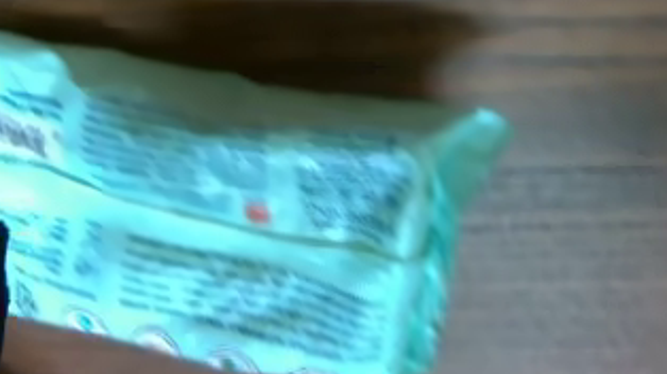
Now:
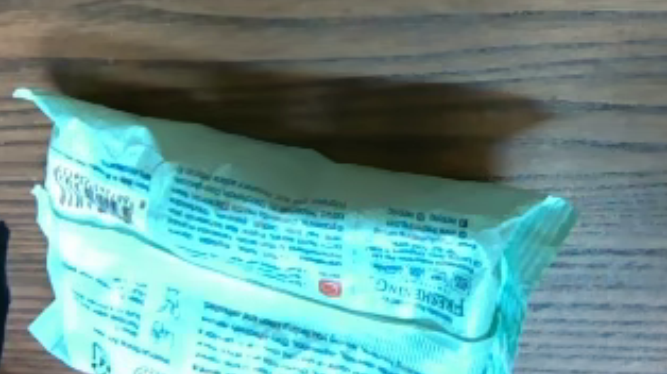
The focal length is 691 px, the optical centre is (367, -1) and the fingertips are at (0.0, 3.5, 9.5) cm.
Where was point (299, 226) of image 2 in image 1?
[221, 150]
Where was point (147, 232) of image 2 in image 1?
[63, 165]
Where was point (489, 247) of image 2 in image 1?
[420, 165]
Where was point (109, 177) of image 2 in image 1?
[19, 107]
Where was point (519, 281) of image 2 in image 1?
[452, 199]
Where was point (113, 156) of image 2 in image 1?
[22, 85]
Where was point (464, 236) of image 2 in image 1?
[393, 155]
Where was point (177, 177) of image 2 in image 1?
[90, 104]
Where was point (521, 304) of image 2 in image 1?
[456, 223]
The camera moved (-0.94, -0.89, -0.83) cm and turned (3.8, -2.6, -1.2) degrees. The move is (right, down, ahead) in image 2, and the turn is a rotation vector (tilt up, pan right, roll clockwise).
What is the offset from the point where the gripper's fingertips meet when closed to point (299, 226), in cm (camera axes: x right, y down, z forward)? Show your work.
In image 1: (221, 150)
Lens distortion: small
Corrected for the turn = (221, 150) rotated by (-3.8, 2.6, 1.2) degrees = (248, 194)
Disparity in x = 248 − 299 = -51 px
Pixels from centre = 248 − 367 = -119 px
Depth = (focal length × move right − pixels from centre × move ahead) / disparity = (691 × (-0.94) − (-119) × (-0.83)) / (-51) = (-649.54 − 98.77) / (-51) = -748.31 / (-51) = 14.7 cm
Right of the camera = (x − centre x) × depth / focal length = (299 − 367) × 14.7 / 691 = -1.4 cm
Down from the camera = (y − centre y) × depth / focal length = (226 − (-1)) × 14.7 / 691 = 4.8 cm
From the fingertips = (right, down, depth) − fingertips = (-1.4, 4.8, 14.7) − (0.0, 3.5, 9.5) = (-1.4, 1.3, 5.2) cm
Between the fingers? no
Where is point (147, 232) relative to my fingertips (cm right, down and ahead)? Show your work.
In image 1: (63, 165)
Lens distortion: small
Corrected for the turn = (63, 165) rotated by (-3.8, 2.6, 1.2) degrees = (91, 205)
Disparity in x = 91 − 147 = -56 px
Pixels from centre = 91 − 367 = -276 px
Depth = (focal length × move right − pixels from centre × move ahead) / disparity = (691 × (-0.94) − (-276) × (-0.83)) / (-56) = (-649.54 − 229.08) / (-56) = -878.62 / (-56) = 15.7 cm
Right of the camera = (x − centre x) × depth / focal length = (147 − 367) × 15.7 / 691 = -5.0 cm
Down from the camera = (y − centre y) × depth / focal length = (232 − (-1)) × 15.7 / 691 = 5.3 cm
From the fingertips = (right, down, depth) − fingertips = (-5.0, 5.3, 15.7) − (0.0, 3.5, 9.5) = (-5.0, 1.8, 6.2) cm
Between the fingers? no
